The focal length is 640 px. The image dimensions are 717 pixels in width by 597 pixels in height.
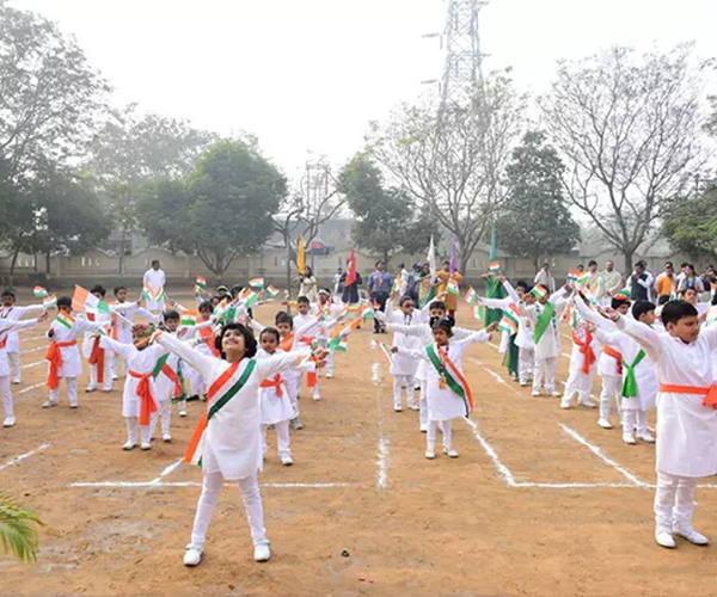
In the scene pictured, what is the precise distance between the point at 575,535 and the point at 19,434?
698cm

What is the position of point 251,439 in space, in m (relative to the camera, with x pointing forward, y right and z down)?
(4.81, -0.81, 1.07)

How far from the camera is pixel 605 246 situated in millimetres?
49938

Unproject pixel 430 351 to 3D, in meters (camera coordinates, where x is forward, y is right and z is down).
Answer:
(7.43, 0.84, 0.62)

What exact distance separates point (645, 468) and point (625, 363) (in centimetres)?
143

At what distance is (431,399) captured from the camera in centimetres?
734

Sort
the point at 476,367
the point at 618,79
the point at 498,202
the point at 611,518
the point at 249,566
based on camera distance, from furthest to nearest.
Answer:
1. the point at 498,202
2. the point at 618,79
3. the point at 476,367
4. the point at 611,518
5. the point at 249,566

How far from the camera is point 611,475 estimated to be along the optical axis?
674 cm

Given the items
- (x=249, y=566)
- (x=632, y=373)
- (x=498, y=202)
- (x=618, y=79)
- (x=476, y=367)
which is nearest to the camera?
(x=249, y=566)

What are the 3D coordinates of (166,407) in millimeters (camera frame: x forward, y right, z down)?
(8125, -2446, 1394)

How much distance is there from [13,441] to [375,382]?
6253mm

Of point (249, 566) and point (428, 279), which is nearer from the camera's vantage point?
point (249, 566)

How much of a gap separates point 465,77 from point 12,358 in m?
30.2

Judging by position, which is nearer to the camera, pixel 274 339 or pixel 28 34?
pixel 274 339

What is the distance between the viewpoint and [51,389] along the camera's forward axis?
9.88m

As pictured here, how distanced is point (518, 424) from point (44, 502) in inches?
237

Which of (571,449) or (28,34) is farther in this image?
(28,34)

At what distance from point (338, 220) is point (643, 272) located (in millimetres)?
45139

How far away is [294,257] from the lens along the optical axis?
4066cm

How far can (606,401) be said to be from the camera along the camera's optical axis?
29.1ft

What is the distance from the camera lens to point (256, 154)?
3753cm

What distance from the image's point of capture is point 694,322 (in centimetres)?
496

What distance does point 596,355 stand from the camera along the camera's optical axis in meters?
10.2
